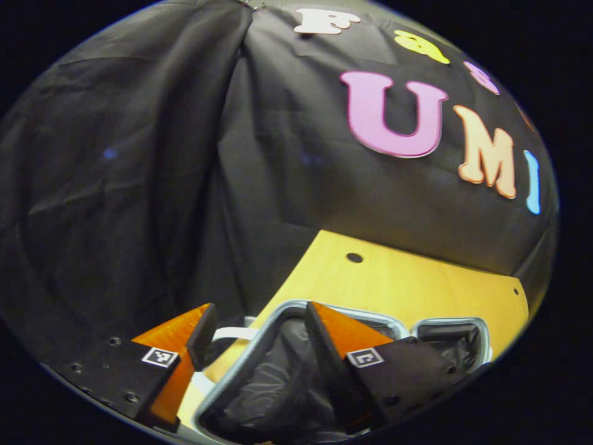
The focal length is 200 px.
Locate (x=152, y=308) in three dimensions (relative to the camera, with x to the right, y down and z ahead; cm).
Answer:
(-43.1, 30.7, 43.3)

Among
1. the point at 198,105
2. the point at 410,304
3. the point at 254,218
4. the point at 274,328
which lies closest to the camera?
the point at 274,328

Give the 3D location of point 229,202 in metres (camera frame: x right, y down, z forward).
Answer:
(-0.240, -0.084, 0.679)

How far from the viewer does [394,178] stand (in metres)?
0.518

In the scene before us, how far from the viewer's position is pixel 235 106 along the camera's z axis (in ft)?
1.773

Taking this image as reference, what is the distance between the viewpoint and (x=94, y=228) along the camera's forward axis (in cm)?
27.0

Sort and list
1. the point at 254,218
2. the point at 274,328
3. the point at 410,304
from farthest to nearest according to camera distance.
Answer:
the point at 254,218, the point at 410,304, the point at 274,328

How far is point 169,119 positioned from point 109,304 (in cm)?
59.5

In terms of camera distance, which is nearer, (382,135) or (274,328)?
(274,328)

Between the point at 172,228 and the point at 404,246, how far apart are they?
0.735 m

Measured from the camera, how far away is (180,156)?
1.496 ft

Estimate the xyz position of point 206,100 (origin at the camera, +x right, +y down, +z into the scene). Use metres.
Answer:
(-0.262, -0.445, 0.463)

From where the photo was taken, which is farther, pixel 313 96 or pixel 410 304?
pixel 313 96

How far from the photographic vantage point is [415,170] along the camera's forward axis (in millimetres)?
480

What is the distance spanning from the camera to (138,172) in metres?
0.347

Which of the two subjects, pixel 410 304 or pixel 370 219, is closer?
pixel 410 304

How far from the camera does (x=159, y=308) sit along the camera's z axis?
0.459m

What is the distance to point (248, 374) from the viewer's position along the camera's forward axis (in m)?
0.179

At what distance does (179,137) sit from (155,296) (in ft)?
1.783

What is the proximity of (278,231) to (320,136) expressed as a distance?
1.311ft

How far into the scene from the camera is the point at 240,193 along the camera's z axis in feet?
2.190

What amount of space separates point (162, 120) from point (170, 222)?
0.334m

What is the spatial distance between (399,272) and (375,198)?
254 millimetres
